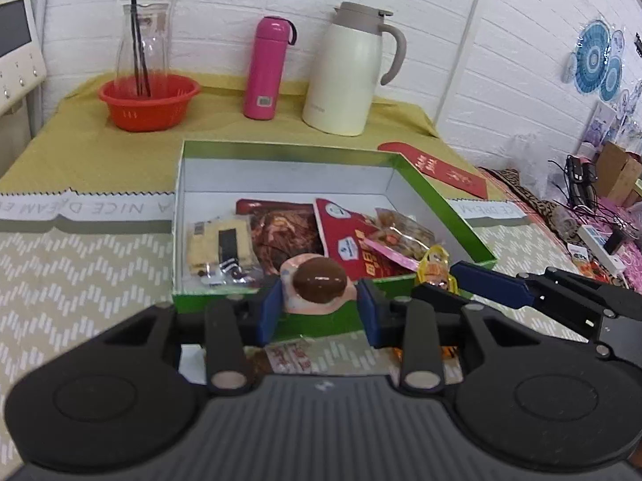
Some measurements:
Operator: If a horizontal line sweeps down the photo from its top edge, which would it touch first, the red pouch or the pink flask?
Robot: the pink flask
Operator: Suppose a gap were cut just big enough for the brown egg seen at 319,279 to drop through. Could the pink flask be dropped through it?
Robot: no
